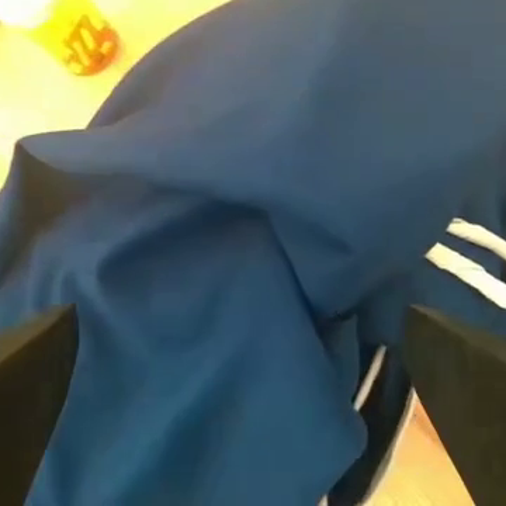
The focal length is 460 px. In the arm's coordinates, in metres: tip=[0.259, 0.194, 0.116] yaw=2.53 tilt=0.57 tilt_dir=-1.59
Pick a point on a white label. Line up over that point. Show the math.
White label: pixel (484, 280)
Spot straight below the gripper: (260, 327)
Error right in the image ≈ 0.067 m
Error up in the image ≈ 0.014 m
Image right, in the arm's axes = (cos(yaw), sin(yaw)) = (cos(2.53), sin(2.53)) = (-0.819, 0.574)
Image up, in the arm's axes = (-sin(yaw), cos(yaw)) = (-0.574, -0.819)
Move = error right × image right + error up × image up = 0.067 × (-0.819, 0.574) + 0.014 × (-0.574, -0.819) = (-0.063, 0.027) m
New position = tip + move = (0.259, 0.194) + (-0.063, 0.027) = (0.196, 0.221) m
Distance to move = √((-0.063)² + 0.027²) = 0.069 m
Lined up before moving (within 0.02 m)? 0.069 ≥ 0.02, so no
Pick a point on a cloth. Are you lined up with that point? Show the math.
Cloth: pixel (231, 281)
Spot straight below the gripper: (260, 327)
Error right in the image ≈ -0.009 m
Error up in the image ≈ 0.013 m
Image right, in the arm's axes = (cos(yaw), sin(yaw)) = (cos(2.53), sin(2.53)) = (-0.819, 0.574)
Image up, in the arm's axes = (-sin(yaw), cos(yaw)) = (-0.574, -0.819)
Move = error right × image right + error up × image up = -0.009 × (-0.819, 0.574) + 0.013 × (-0.574, -0.819) = (0.000, -0.016) m
New position = tip + move = (0.259, 0.194) + (0.000, -0.016) = (0.259, 0.178) m
Distance to move = √(0.000² + (-0.016)²) = 0.016 m
Lined up (within 0.02 m)? 0.016 < 0.02, so yes
